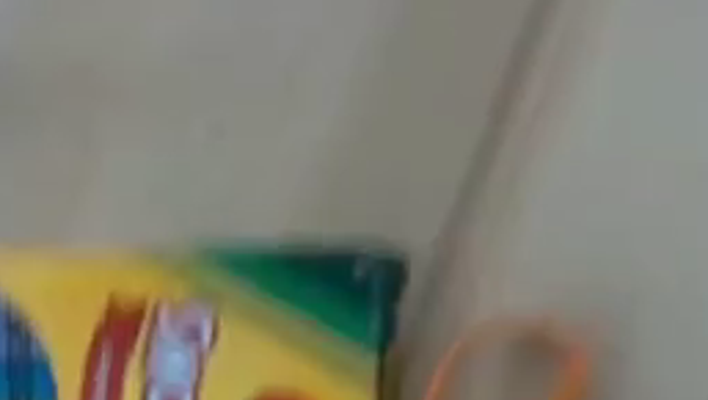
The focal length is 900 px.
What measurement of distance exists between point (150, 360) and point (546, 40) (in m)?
0.10

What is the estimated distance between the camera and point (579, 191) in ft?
0.55

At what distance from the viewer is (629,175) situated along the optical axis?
16.4 cm

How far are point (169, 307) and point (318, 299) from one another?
0.093 feet

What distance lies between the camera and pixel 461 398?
163 millimetres

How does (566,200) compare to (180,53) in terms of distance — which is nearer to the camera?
(566,200)

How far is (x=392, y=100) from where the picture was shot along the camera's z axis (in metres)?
0.18

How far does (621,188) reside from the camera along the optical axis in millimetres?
164

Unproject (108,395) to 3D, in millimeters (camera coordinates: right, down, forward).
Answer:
(-45, 36, 171)

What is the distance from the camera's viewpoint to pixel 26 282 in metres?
0.18

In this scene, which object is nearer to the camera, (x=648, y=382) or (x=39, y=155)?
(x=648, y=382)

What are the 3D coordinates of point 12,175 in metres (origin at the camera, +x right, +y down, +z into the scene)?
(-0.070, -0.004, 0.202)

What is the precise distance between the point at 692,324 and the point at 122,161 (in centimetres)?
11.9

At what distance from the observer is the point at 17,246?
197mm

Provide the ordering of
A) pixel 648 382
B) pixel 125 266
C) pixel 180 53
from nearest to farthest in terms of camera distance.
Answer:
pixel 648 382 → pixel 125 266 → pixel 180 53

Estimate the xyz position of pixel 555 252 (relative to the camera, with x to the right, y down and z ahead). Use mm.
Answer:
(38, 10, 165)

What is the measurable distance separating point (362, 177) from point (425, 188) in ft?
0.04

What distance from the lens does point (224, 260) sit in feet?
0.57

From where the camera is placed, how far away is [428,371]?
16.6cm

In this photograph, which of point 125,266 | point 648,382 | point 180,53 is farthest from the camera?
point 180,53

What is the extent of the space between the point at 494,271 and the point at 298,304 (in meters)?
0.04

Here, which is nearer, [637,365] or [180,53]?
[637,365]
